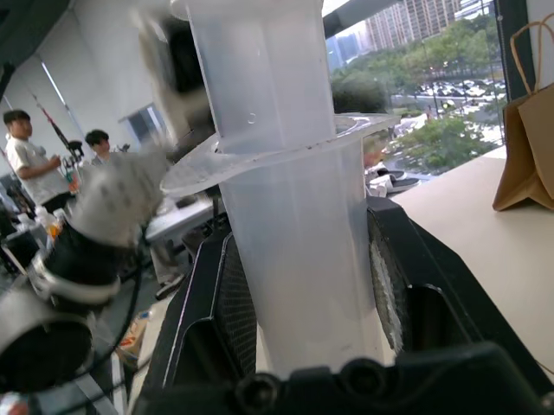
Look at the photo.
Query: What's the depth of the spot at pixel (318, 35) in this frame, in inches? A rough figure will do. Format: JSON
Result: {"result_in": 3}
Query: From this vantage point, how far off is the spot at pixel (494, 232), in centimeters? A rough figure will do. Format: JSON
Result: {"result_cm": 48}
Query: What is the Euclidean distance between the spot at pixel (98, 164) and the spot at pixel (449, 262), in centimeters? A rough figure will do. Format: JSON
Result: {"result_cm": 25}
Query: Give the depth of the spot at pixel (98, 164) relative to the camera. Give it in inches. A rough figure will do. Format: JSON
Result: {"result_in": 10}
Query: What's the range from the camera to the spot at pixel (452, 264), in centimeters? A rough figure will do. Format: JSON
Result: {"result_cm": 6}
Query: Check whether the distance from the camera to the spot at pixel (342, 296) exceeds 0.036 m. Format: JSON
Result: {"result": true}
